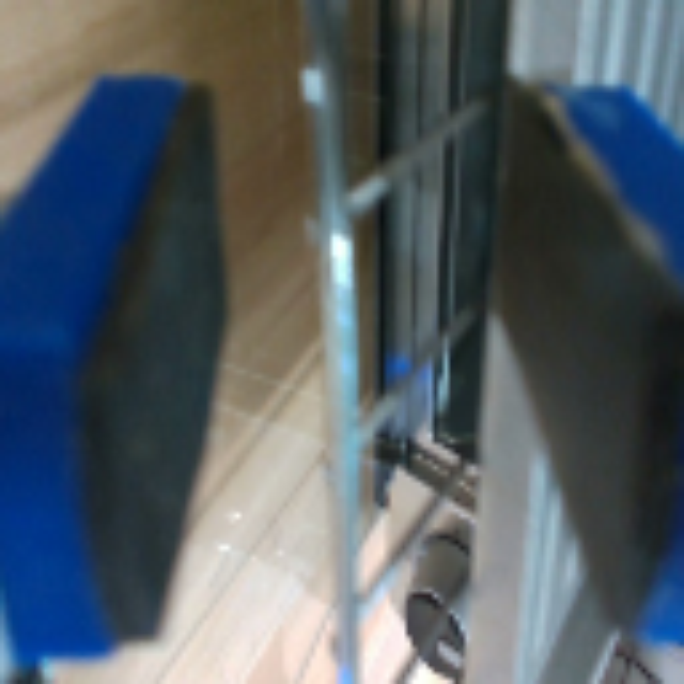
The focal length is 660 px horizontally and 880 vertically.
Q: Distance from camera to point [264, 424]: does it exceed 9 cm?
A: Yes
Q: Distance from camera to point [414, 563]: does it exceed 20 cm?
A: Yes
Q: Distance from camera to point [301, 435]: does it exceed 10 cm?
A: Yes
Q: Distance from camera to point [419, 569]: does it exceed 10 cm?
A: Yes
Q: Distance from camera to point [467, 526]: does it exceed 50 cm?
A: No
